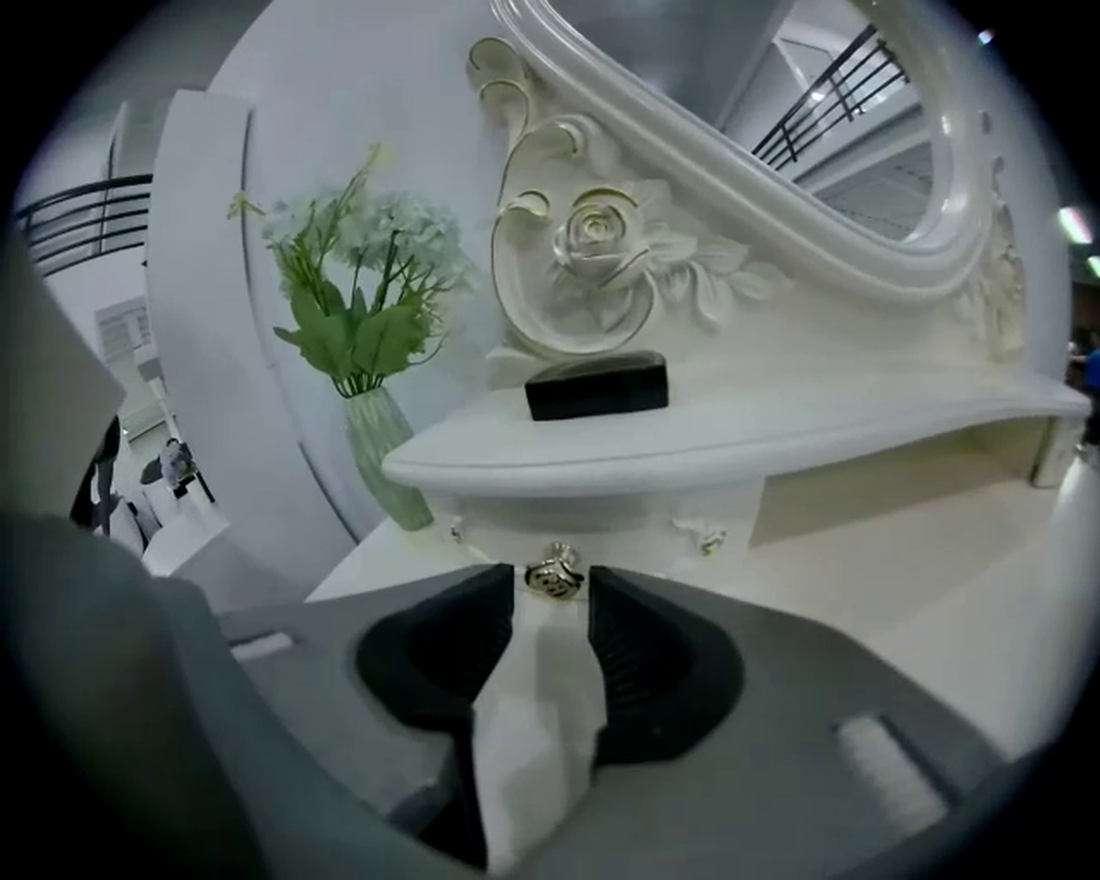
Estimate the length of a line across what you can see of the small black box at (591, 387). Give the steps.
Actual size ≈ 6.8 cm
Edge pixels: (526, 397), (667, 377)
Apparent size = √((667 - 526)² + (397 - 377)²) = 142 px
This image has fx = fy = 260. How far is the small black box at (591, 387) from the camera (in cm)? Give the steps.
Depth = focal length × actual size / apparent size = 260 × 6.8 / 142 = 12.5 cm
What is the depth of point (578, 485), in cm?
9.0
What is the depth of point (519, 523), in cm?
11.3
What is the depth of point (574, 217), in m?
0.15
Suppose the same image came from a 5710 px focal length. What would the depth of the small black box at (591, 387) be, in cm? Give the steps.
Depth = focal length × actual size / apparent size = 5710 × 6.8 / 142 = 273.4 cm
